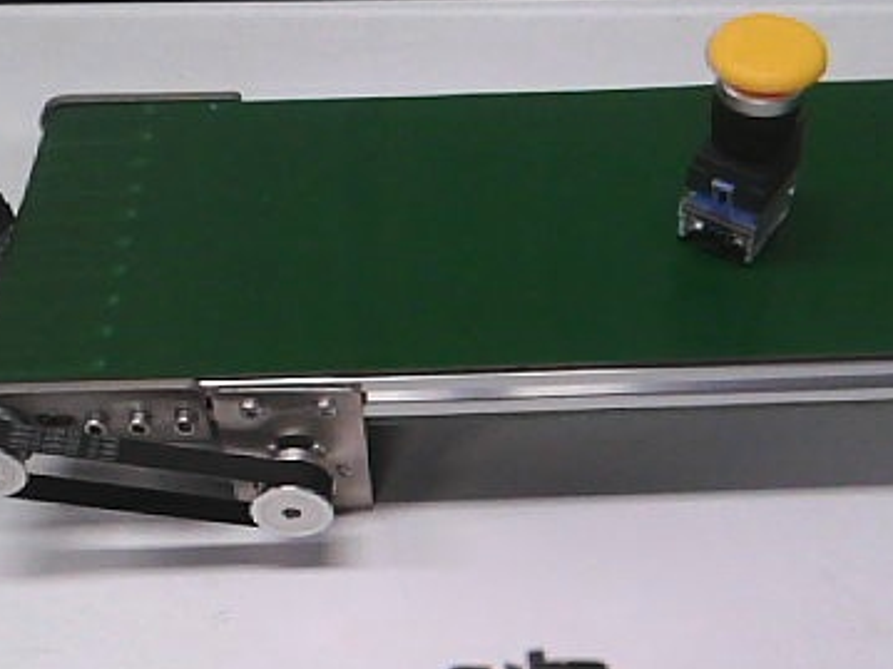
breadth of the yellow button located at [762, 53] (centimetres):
3.8
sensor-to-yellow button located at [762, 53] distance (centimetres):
38.7
